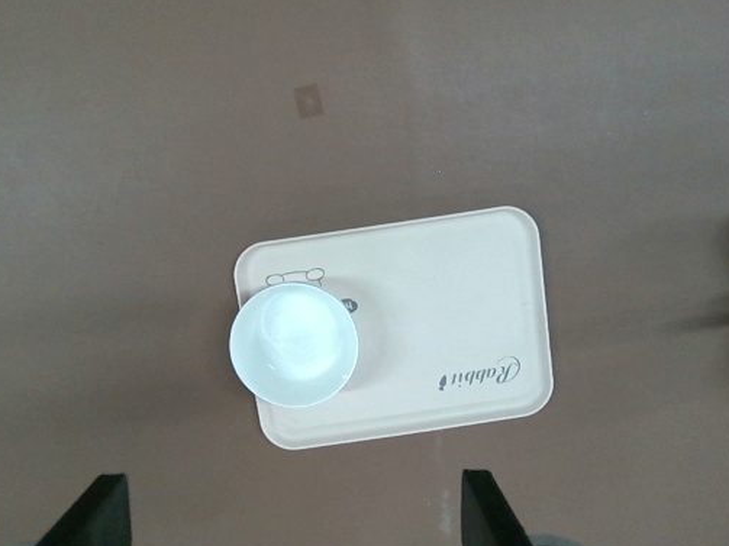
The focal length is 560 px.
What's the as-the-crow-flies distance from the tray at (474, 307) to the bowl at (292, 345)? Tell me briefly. Somewhere around 18.9 cm.
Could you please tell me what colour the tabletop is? The tabletop is brown.
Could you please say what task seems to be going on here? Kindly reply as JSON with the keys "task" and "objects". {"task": "placing a bowl on a tray or picking it up from there", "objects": ["bowl", "tray"]}
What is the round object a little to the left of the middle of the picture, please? A bowl
